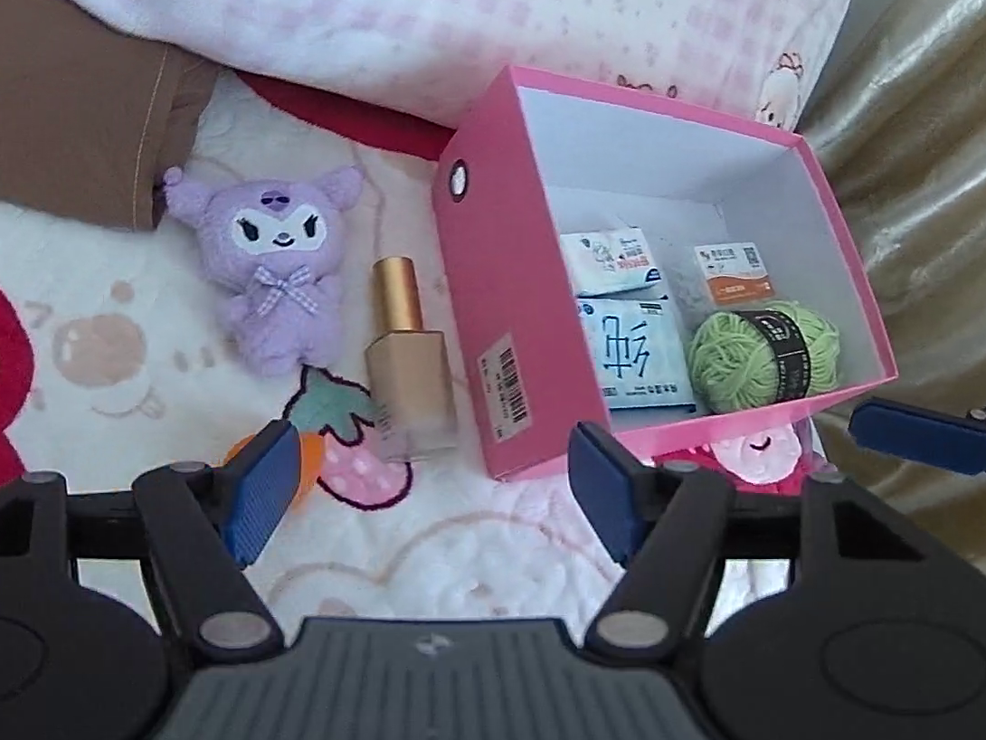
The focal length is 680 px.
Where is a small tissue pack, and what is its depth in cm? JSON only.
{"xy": [611, 260], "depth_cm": 43.9}
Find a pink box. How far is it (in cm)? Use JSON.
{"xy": [496, 298], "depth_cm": 35.2}
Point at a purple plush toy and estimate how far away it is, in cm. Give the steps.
Pixel: (279, 271)
Edges: (264, 179), (266, 378)
Size in pixels = sqrt((266 - 264)^2 + (378 - 179)^2) = 199 px
True size: about 10.1 cm
Depth = focal length * true size / size in pixels = 680 * 10.1 / 199 = 34.5 cm
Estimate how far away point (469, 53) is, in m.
0.384
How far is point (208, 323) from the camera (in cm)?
33.2
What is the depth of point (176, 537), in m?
0.077
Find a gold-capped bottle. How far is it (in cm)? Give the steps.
Pixel: (410, 380)
Edges: (390, 257), (422, 457)
Size in pixels = sqrt((422 - 390)^2 + (457 - 257)^2) = 203 px
True size: about 11.0 cm
Depth = focal length * true size / size in pixels = 680 * 11.0 / 203 = 36.8 cm
